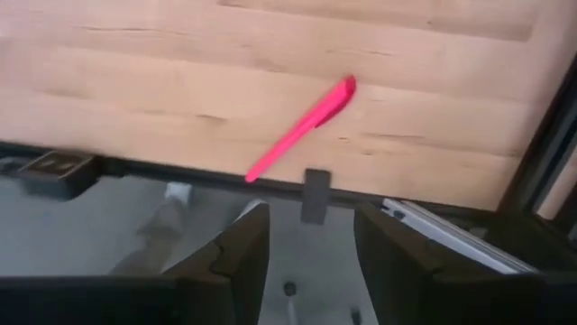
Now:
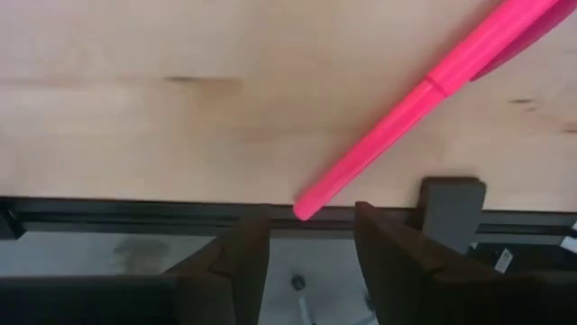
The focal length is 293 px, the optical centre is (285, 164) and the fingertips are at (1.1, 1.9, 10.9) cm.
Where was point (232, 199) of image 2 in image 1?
[217, 170]
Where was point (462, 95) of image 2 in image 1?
[317, 132]
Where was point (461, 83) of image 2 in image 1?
[312, 128]
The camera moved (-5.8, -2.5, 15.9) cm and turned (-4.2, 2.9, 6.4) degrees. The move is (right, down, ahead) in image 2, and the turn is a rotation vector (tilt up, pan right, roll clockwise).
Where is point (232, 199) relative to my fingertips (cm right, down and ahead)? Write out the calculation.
In image 1: (217, 170)
Lens distortion: small
With the camera's turn undone = (217, 170) rotated by (4.2, -2.9, -6.4) degrees = (201, 157)
Parallax in y = 157 − 199 = -42 px
Pixels from centre = 157 − 164 = -7 px
Depth = (focal length × move down − pixels from centre × move ahead) / parallax = (293 × (-2.5) − (-7) × 15.9) / (-42) = (-732.5 − (-111.3)) / (-42) = -621.2 / (-42) = 14.8 cm
Right of the camera = (x − centre x) × depth / focal length = (232 − 285) × 14.8 / 293 = -2.7 cm
Down from the camera = (y − centre y) × depth / focal length = (199 − 164) × 14.8 / 293 = 1.8 cm
Offset = (right, down, depth) − fingertips = (-2.7, 1.8, 14.8) − (1.1, 1.9, 10.9) = (-3.8, -0.1, 3.9) cm
Would the fingertips close on that exact spot? no
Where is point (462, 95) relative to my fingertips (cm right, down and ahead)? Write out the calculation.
In image 1: (317, 132)
Lens distortion: small
With the camera's turn undone = (317, 132) rotated by (4.2, -2.9, -6.4) degrees = (297, 108)
Parallax in x = 297 − 462 = -165 px
Pixels from centre = 297 − 285 = 12 px
Depth = (focal length × move right − pixels from centre × move ahead) / parallax = (293 × (-5.8) − 12 × 15.9) / (-165) = (-1699.4 − 190.8) / (-165) = -1890.2 / (-165) = 11.5 cm
Right of the camera = (x − centre x) × depth / focal length = (462 − 285) × 11.5 / 293 = 6.9 cm
Down from the camera = (y − centre y) × depth / focal length = (95 − 164) × 11.5 / 293 = -2.7 cm
Offset = (right, down, depth) − fingertips = (6.9, -2.7, 11.5) − (1.1, 1.9, 10.9) = (5.8, -4.6, 0.6) cm
Would the fingertips close on that exact spot? no
